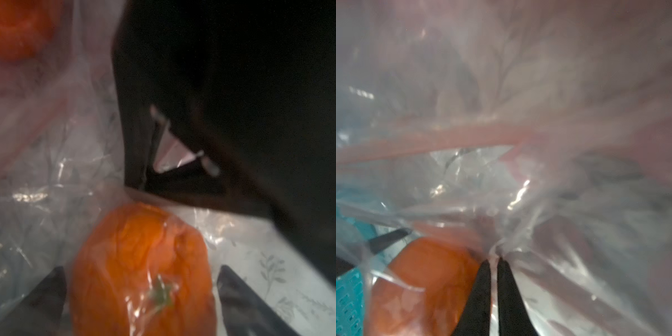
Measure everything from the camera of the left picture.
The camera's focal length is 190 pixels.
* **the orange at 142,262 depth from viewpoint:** 0.08 meters.
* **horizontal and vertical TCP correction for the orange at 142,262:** 0.00 meters to the right and 0.02 meters up.
